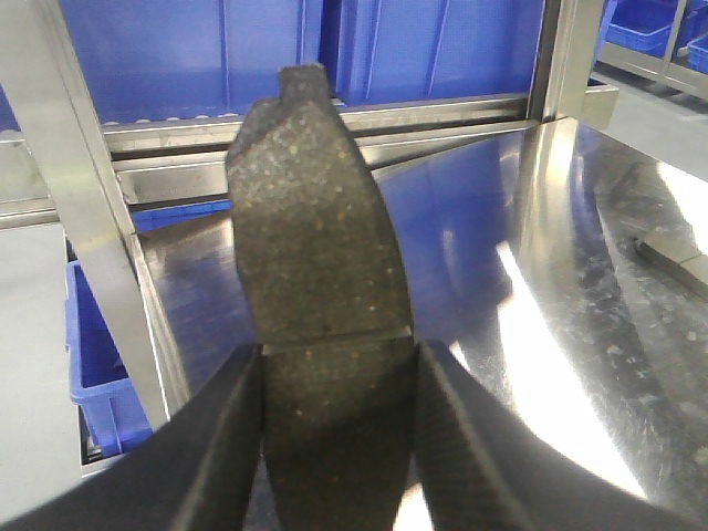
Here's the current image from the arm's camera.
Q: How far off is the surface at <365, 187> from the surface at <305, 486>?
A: 6.7 centimeters
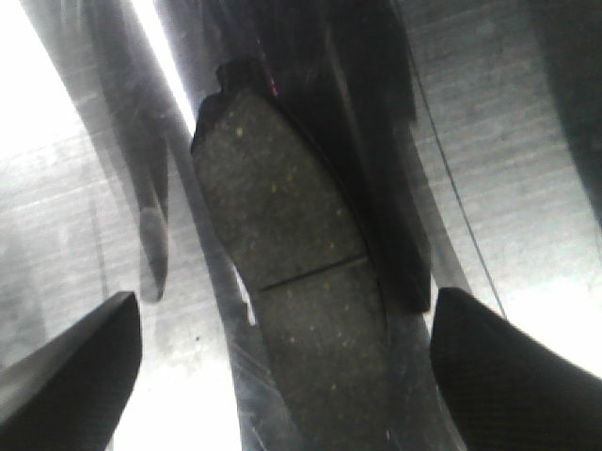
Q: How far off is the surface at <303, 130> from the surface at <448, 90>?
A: 4.1 centimeters
